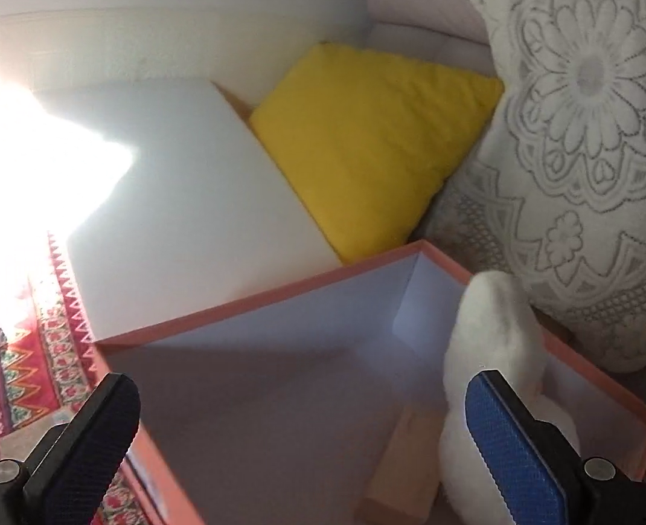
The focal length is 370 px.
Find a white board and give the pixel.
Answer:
(184, 178)

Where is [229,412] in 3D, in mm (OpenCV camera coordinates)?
(-79, 131, 310)

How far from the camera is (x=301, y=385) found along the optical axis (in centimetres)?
34.8

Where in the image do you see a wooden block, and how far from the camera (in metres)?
(401, 474), 0.257 metres

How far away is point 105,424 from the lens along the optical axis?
0.263 feet

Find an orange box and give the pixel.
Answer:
(244, 306)

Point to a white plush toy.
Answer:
(495, 329)

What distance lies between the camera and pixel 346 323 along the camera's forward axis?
37.0 centimetres

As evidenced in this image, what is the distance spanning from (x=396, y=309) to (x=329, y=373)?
106 mm

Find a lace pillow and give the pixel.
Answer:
[607, 130]

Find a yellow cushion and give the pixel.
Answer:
[366, 142]

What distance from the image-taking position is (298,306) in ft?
1.029

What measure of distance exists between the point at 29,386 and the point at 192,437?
148mm

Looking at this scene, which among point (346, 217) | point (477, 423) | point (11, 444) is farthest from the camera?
point (346, 217)

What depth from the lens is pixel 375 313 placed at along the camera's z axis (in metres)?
0.395

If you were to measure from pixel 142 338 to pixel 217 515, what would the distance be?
14.2 centimetres

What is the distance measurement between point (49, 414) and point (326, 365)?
10.28 inches

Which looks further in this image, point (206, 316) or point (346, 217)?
point (346, 217)

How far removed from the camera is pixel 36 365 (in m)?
0.260

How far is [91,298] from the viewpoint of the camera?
273 millimetres

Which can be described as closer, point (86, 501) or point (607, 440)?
point (86, 501)

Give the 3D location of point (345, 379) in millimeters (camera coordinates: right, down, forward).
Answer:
(23, 113, 363)

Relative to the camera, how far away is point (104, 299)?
0.276 m
